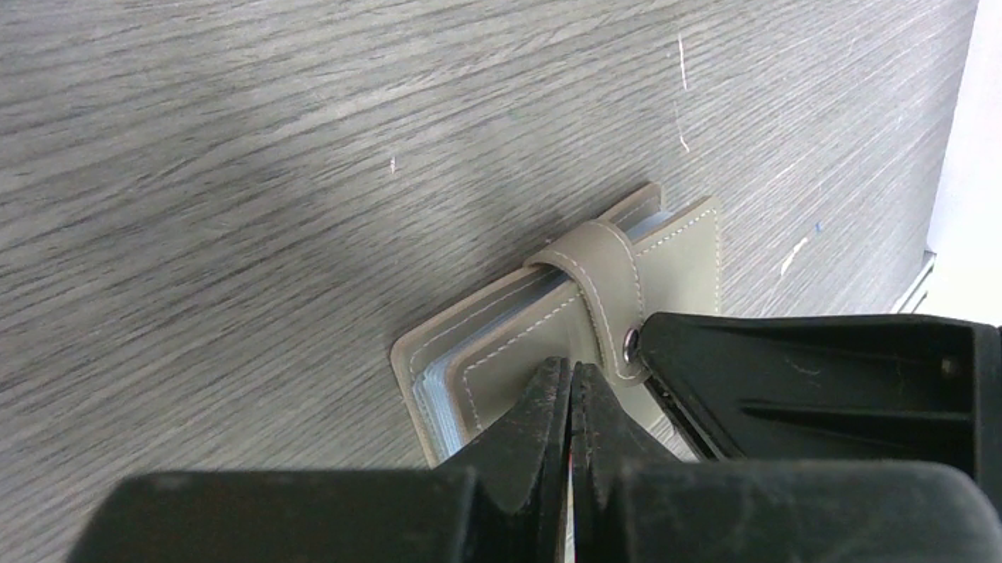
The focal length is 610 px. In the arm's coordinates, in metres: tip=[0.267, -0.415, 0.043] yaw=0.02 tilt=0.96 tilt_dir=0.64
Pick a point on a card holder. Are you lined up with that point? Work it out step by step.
Card holder: pixel (629, 268)
Where the gripper would land if lowered vertically: (499, 342)
Gap right in the picture ≈ 0.022 m
Gap up in the picture ≈ 0.021 m
Picture right, in the arm's axes = (cos(yaw), sin(yaw)) = (cos(0.02), sin(0.02)) = (1.000, 0.020)
Picture up, in the arm's axes = (-sin(yaw), cos(yaw)) = (-0.020, 1.000)
Move = gap right · picture right + gap up · picture up = 0.022 · (1.000, 0.020) + 0.021 · (-0.020, 1.000) = (0.022, 0.021) m
Goal = tip + move = (0.267, -0.415) + (0.022, 0.021) = (0.289, -0.394) m
Length of the move = √(0.022² + 0.021²) = 0.030 m
Lined up (within 0.02 m)? 0.030 ≥ 0.02, so no
